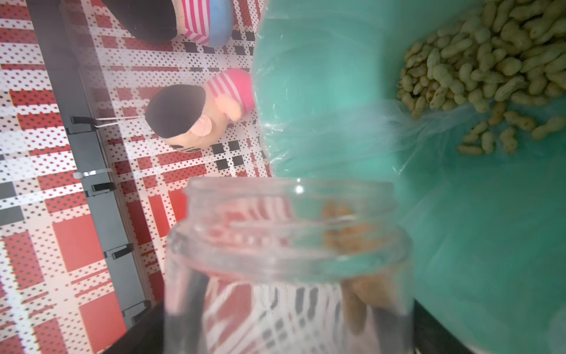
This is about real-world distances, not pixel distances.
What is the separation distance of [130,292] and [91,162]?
178 millimetres

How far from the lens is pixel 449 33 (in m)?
0.239

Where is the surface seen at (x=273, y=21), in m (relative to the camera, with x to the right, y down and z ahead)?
(-0.010, -0.117, 0.162)

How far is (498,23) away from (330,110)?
0.191 m

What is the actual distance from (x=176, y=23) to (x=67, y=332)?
1.462 ft

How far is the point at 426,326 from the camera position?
0.068 meters

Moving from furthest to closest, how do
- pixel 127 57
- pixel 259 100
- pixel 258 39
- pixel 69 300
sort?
pixel 127 57, pixel 69 300, pixel 259 100, pixel 258 39

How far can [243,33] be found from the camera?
44.8 centimetres

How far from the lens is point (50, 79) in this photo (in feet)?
0.846

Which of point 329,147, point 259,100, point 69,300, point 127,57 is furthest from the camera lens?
point 127,57

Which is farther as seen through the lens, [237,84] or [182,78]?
[182,78]

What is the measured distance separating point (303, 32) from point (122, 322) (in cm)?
44.3

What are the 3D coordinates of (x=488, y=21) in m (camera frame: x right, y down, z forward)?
(0.220, -0.156, 0.216)

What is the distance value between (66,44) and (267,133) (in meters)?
0.310

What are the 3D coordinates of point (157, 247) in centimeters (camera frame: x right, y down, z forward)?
(-21.7, 11.5, 33.5)

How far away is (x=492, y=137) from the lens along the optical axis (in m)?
0.246

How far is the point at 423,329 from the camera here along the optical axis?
0.067m

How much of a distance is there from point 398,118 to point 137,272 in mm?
422

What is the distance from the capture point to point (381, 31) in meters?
0.216

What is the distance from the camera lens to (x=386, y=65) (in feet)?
0.870

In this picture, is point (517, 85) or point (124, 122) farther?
point (124, 122)

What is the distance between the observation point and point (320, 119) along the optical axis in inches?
9.15

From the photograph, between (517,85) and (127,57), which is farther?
(127,57)
